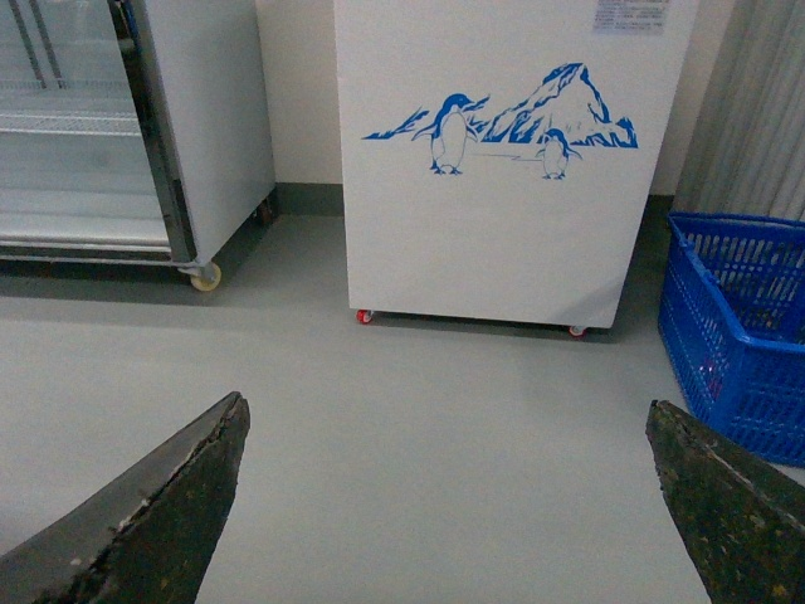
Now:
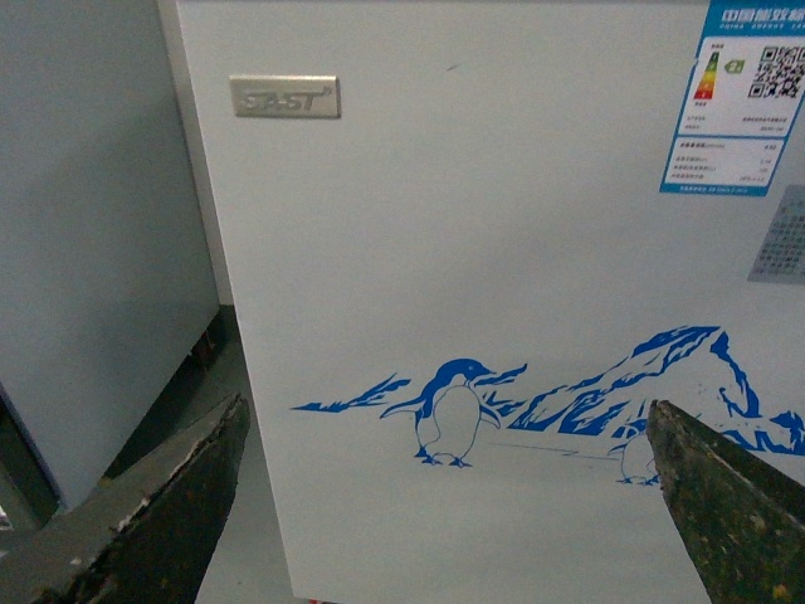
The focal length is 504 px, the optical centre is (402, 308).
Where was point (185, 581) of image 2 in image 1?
on the gripper
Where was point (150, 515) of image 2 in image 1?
on the gripper
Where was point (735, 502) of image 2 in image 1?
on the gripper
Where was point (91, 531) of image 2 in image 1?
on the gripper
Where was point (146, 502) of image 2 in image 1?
on the gripper
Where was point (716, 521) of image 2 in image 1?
on the gripper
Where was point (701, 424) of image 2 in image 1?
on the gripper
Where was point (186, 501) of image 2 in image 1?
on the gripper
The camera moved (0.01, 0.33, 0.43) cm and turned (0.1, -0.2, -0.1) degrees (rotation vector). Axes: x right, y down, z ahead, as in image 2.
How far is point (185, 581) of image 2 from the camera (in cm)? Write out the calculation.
In image 1: it moves with the camera, so can't triangulate
Depth by eye ≈ 7.9 cm
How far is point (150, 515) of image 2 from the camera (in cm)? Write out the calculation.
In image 1: it moves with the camera, so can't triangulate
Depth by eye ≈ 6.8 cm
